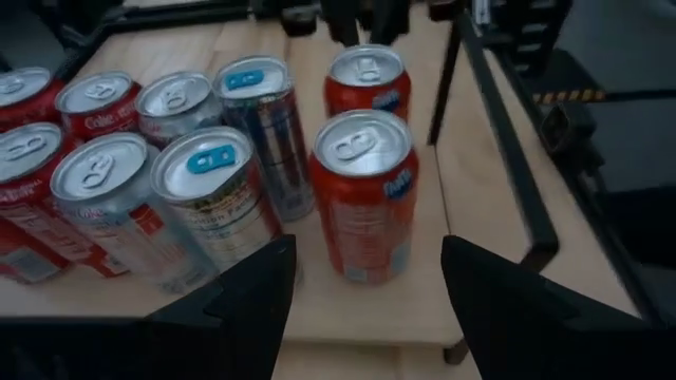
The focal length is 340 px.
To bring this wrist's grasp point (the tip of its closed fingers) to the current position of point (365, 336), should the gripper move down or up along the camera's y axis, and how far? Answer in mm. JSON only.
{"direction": "down", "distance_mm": 86}

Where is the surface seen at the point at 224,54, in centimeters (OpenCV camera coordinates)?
(-20.8, -24.9, 61.0)

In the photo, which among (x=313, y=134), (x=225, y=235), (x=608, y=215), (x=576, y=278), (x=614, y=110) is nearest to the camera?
(x=225, y=235)

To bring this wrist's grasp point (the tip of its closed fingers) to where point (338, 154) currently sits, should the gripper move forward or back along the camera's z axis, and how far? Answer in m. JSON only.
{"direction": "forward", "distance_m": 0.082}

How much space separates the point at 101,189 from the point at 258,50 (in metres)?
0.488

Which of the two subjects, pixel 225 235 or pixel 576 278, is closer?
pixel 225 235

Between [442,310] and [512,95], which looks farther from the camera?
[512,95]

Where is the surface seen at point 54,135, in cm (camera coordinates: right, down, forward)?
(-19.4, -3.9, 22.9)

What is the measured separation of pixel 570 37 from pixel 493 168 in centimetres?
220.4

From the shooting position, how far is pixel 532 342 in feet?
0.212

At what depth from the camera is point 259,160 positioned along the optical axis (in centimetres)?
25.5

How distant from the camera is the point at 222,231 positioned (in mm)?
193

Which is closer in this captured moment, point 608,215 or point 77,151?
point 77,151

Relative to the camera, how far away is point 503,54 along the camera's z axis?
521 mm

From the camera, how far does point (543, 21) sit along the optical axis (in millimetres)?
684

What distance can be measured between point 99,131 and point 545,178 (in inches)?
16.39

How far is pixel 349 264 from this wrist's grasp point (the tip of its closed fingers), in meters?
0.140

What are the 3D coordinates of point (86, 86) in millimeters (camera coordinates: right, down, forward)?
(-197, -83, 262)

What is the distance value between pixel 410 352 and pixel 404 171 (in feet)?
0.549

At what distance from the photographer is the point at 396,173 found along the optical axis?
182 millimetres

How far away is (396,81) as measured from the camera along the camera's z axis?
0.773ft

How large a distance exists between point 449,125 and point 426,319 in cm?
26.8

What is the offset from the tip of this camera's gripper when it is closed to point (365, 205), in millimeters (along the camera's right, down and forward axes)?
(4, -12, 77)

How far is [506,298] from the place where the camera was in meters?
0.072

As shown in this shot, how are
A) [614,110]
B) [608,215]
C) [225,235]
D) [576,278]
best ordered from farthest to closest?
[614,110] > [608,215] > [576,278] > [225,235]

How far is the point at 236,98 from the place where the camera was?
21.5cm

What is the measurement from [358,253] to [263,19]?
621mm
